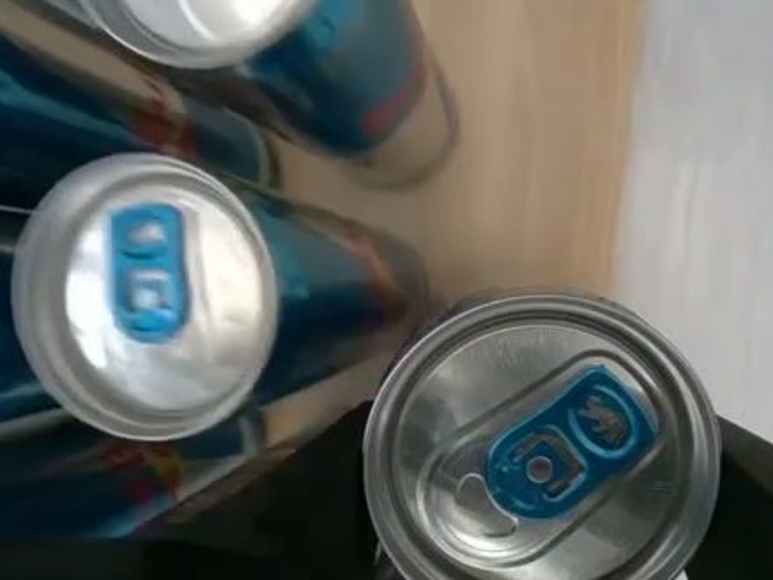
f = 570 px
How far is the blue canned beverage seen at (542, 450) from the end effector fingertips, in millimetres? approx 23 millimetres
